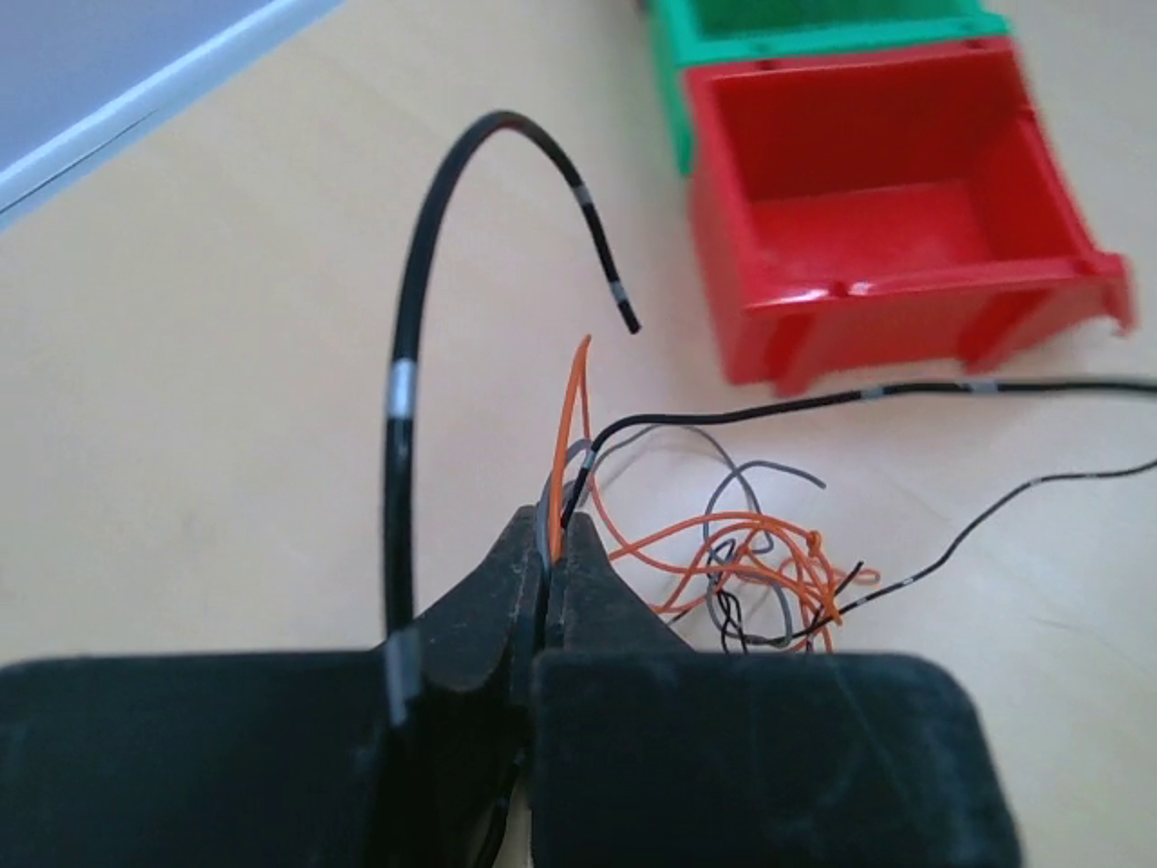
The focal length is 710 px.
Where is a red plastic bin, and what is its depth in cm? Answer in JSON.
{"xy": [886, 217], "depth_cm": 35.1}
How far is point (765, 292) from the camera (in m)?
0.24
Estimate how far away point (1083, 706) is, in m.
0.27
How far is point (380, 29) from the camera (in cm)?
40.5
